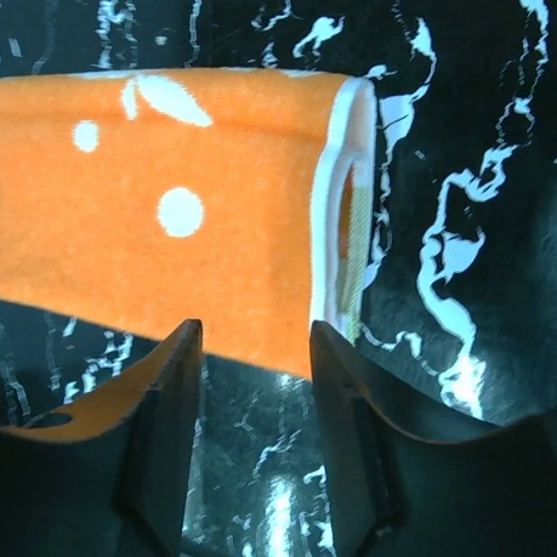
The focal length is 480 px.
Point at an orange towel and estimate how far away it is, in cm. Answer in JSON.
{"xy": [136, 202], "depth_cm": 23.7}
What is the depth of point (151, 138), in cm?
22.3
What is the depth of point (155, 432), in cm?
7.9
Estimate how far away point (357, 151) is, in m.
0.188
